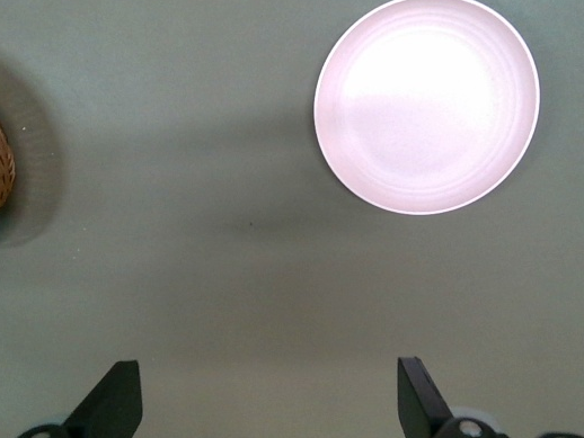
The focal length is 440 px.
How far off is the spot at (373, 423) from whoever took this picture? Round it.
22 inches.
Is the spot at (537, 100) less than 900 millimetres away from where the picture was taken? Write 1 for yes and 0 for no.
1
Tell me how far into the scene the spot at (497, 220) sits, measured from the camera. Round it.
Around 17 inches.
